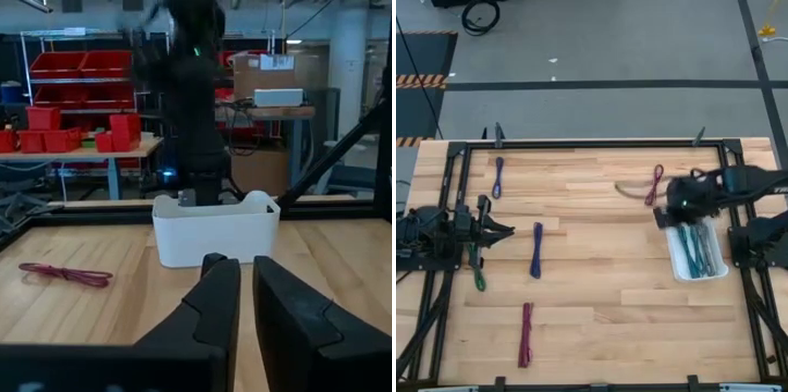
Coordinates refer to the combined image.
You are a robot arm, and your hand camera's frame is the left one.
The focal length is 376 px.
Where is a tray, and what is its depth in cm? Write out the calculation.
Position in the image: (215, 226)
Edge pixels: (156, 231), (278, 227)
Apparent span = √((278 - 156)² + (231 - 227)²) = 122 px
Actual span ≈ 18.2 cm
Distance = focal length × actual span / apparent span = 376 × 18.2 / 122 = 56.1 cm
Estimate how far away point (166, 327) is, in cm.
6.5
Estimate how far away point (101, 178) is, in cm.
366.5
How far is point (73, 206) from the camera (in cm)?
84.4
